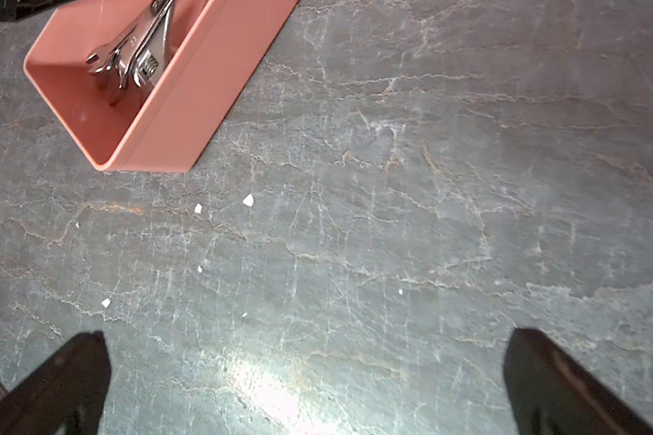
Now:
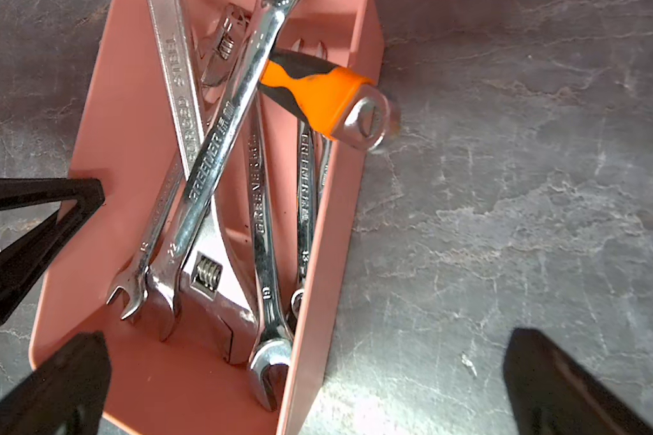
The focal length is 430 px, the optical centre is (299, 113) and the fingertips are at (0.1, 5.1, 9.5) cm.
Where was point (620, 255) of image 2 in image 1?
out of view
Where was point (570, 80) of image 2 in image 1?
out of view
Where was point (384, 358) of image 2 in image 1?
[447, 427]
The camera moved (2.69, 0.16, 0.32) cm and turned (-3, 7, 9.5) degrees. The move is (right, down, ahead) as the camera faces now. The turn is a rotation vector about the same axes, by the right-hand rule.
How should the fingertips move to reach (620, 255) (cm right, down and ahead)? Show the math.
Same point in image 1: out of view, so can't triangulate
Depth ≈ 21.3 cm
Right of the camera ≈ 16.0 cm
Down from the camera ≈ 6.6 cm
From the fingertips = (right, down, depth) − fingertips = (16.0, 6.6, 21.3) − (0.1, 5.1, 9.5) = (15.9, 1.5, 11.8) cm
Between the fingers? no
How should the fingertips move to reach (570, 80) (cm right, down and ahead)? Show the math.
Same point in image 1: out of view, so can't triangulate
Depth ≈ 23.3 cm
Right of the camera = (x − centre x) × depth ÷ focal length = (570 − 299) × 23.3 ÷ 430 = 14.7 cm
Down from the camera = (y − centre y) × depth ÷ focal length = (80 − 113) × 23.3 ÷ 430 = -1.8 cm
From the fingertips = (right, down, depth) − fingertips = (14.7, -1.8, 23.3) − (0.1, 5.1, 9.5) = (14.6, -6.9, 13.8) cm
Between the fingers? no
